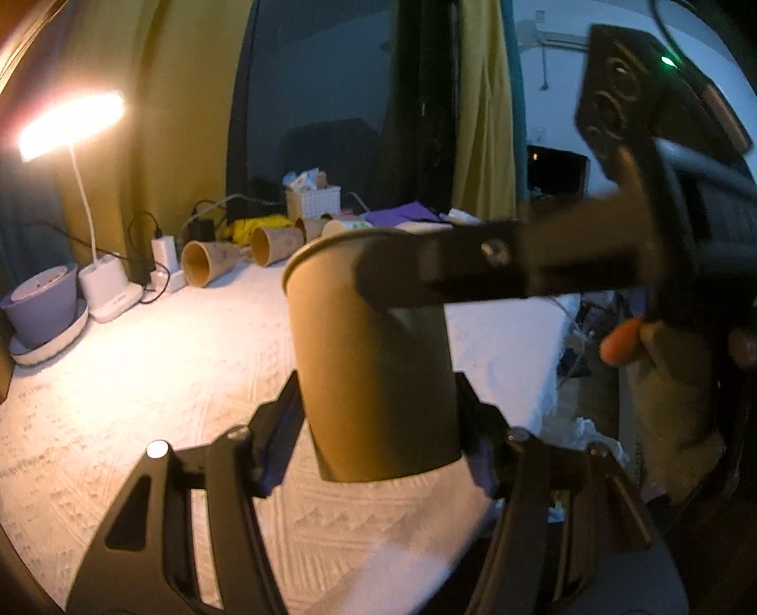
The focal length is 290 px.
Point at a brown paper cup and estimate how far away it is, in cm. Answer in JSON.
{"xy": [374, 373], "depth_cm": 8.1}
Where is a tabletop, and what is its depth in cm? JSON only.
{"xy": [142, 378], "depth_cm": 21.5}
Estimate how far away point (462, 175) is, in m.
1.07
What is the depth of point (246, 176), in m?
0.56
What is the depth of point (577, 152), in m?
1.41
